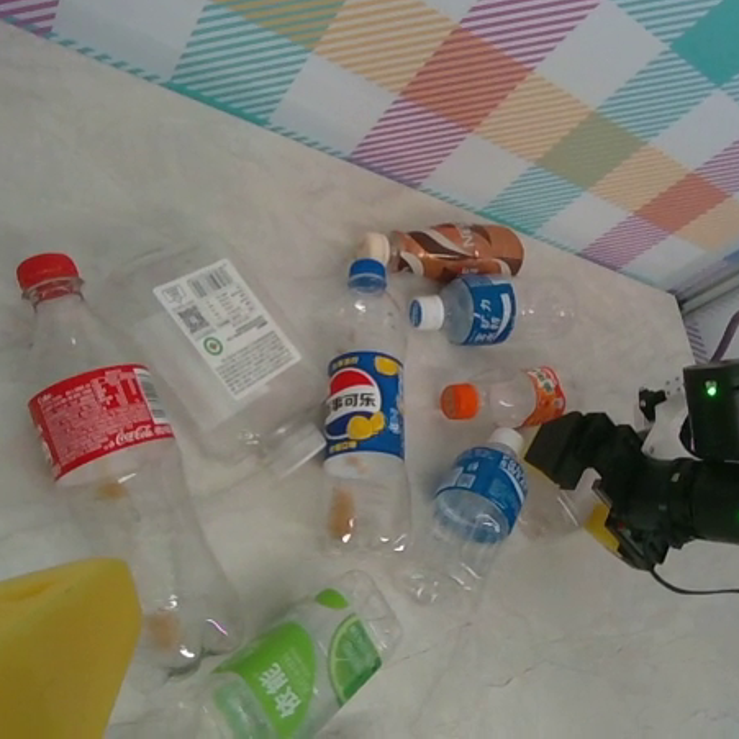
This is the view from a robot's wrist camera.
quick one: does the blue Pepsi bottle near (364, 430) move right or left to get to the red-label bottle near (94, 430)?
left

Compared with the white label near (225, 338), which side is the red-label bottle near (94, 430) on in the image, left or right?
left

